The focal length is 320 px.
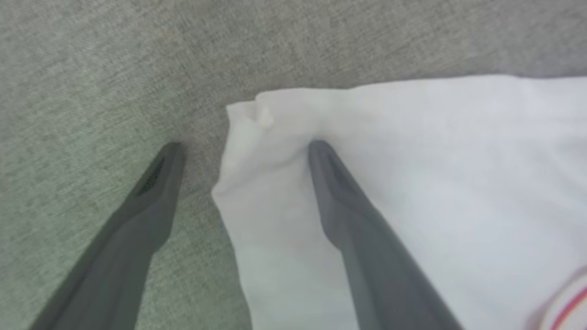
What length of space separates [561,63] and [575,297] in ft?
0.257

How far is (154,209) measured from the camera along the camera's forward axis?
7.9 centimetres

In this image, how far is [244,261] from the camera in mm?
103

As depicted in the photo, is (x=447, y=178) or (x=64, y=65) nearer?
(x=64, y=65)

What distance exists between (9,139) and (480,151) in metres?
0.141

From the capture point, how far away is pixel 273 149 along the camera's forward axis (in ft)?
0.311

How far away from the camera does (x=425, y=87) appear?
0.310ft

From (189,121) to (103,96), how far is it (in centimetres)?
2.6

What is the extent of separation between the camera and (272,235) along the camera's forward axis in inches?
4.05

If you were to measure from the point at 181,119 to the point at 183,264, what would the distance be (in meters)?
0.046

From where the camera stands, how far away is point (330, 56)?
0.094 m

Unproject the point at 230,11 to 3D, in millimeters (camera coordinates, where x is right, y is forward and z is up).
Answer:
(-18, 86, 44)

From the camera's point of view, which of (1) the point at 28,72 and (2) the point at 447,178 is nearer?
(1) the point at 28,72

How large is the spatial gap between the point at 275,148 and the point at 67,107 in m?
0.063

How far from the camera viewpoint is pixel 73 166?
0.293ft

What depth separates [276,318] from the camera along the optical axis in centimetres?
11.0

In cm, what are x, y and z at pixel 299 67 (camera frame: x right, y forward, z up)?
(0.2, 9.3, 2.9)

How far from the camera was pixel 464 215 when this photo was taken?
0.107 meters

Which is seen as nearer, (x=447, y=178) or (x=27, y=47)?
(x=27, y=47)

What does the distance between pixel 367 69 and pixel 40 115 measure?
9.8 centimetres

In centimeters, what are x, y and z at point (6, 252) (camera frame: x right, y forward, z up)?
(-9.0, 9.2, -2.9)
